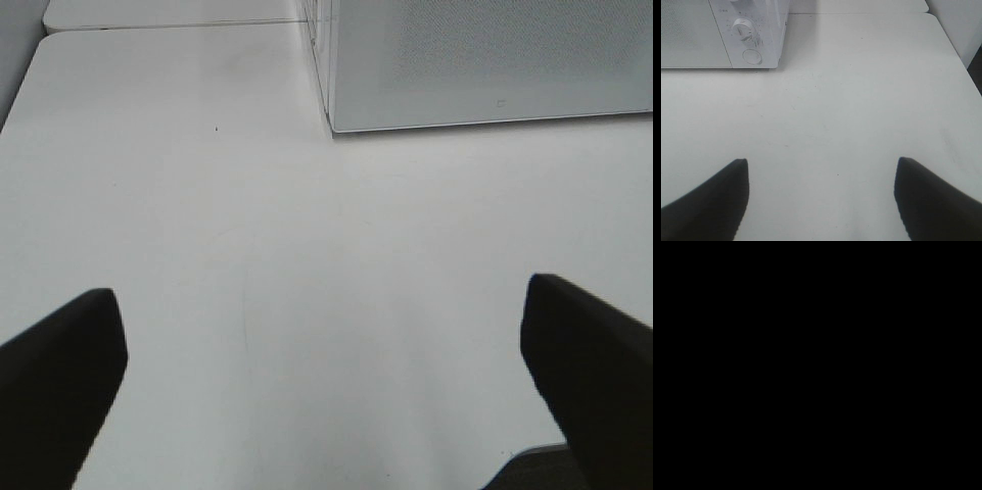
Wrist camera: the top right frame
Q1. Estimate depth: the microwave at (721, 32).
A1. 0.459m

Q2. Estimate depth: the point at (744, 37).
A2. 0.446m

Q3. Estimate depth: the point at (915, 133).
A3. 0.428m

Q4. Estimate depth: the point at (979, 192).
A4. 0.359m

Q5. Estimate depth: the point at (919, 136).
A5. 0.422m

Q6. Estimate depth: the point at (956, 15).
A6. 0.601m

